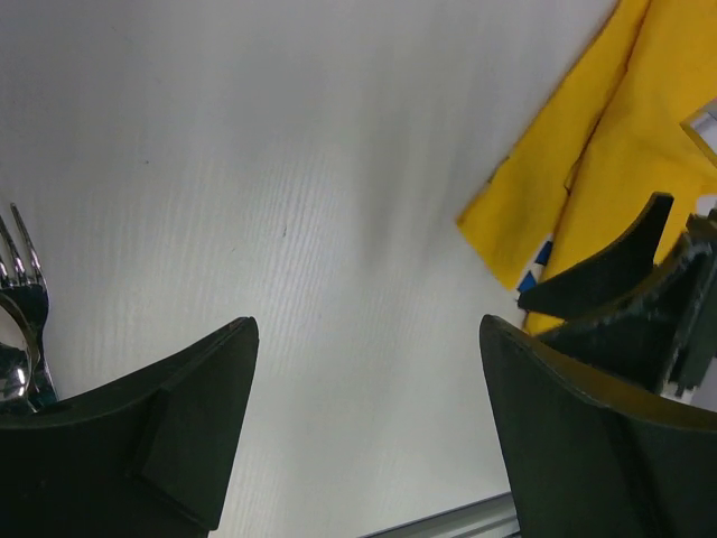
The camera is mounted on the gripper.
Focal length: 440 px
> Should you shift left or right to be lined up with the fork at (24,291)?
Left.
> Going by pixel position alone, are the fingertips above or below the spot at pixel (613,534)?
Above.
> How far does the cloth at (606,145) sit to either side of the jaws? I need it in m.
Right: 0.217 m.
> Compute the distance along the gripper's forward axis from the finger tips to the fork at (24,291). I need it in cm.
4.5 cm.
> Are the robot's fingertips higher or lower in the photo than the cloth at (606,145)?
Lower.
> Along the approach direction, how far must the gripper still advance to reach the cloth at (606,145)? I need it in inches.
10.3 in.
